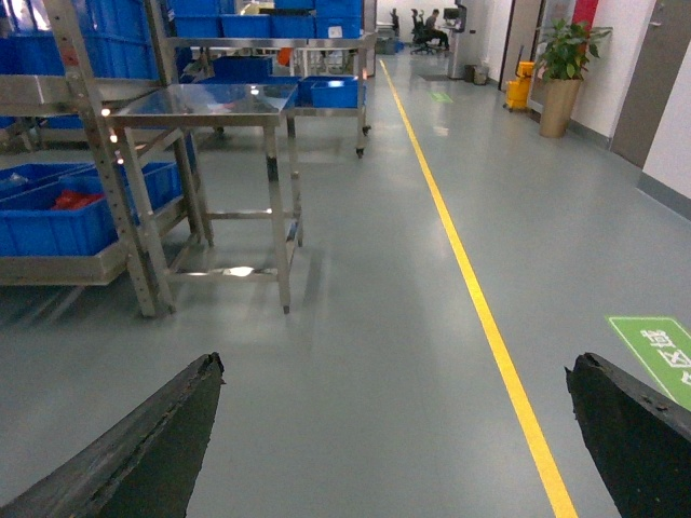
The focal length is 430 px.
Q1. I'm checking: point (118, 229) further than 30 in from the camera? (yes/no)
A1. Yes.

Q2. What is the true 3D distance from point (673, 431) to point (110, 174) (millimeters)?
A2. 1605

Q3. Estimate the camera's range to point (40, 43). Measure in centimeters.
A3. 156.0

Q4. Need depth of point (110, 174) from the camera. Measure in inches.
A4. 55.0

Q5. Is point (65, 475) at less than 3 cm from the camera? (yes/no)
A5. No.

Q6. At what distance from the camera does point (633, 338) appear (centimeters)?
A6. 164.0

